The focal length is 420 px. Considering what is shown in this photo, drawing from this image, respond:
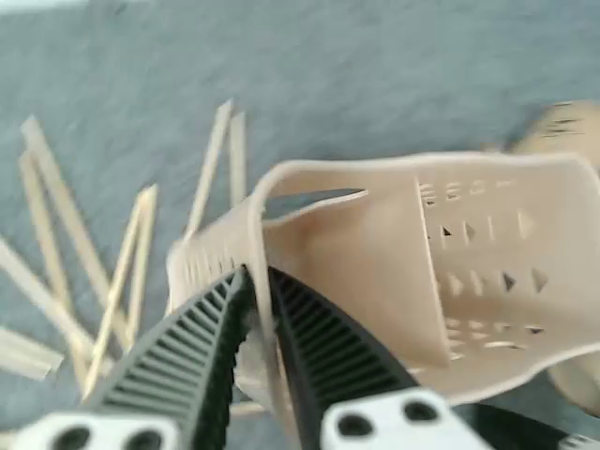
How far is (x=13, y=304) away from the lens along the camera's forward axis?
0.966ft

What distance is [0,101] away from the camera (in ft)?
1.126

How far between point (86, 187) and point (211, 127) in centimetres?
11.2

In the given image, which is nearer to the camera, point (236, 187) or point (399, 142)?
point (236, 187)

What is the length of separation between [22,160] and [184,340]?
308 millimetres

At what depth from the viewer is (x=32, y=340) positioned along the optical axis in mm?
287

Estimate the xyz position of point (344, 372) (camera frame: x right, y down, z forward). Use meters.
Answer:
(0.010, 0.031, 0.091)

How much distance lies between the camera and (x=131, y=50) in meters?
0.380

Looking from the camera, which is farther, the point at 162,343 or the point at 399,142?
the point at 399,142

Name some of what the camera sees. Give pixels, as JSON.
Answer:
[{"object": "basket", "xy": [375, 245]}]

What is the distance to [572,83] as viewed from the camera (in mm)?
456

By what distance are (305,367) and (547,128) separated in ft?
1.357

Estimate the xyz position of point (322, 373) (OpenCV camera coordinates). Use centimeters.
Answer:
(0.5, 3.2, 9.1)

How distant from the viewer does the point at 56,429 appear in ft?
0.230

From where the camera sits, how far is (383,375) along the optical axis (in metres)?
0.088

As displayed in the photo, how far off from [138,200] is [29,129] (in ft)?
0.346

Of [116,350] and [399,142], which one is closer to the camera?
[116,350]

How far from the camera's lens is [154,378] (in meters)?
0.087
